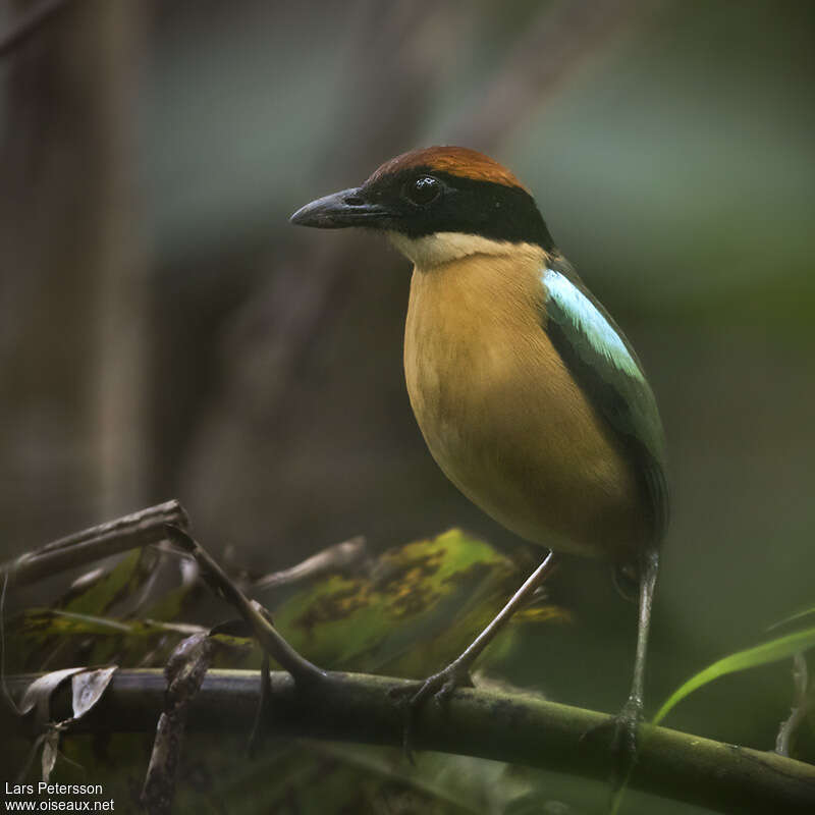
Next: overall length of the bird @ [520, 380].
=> ~16.7 centimeters
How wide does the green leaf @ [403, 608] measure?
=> ~3.6 centimeters
